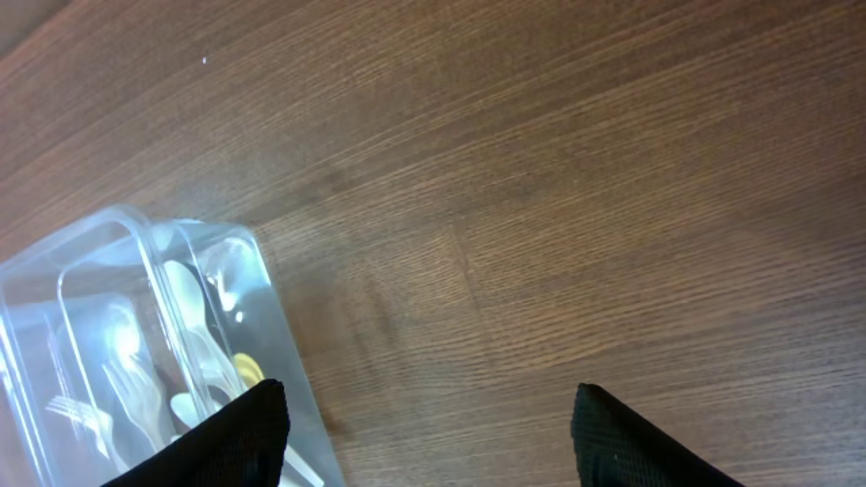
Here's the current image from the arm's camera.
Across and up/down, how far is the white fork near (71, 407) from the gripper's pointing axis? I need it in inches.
Shift 12.5 in to the left and 8.7 in down.
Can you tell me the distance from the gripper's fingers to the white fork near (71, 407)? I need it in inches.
Close to 17.4 in.
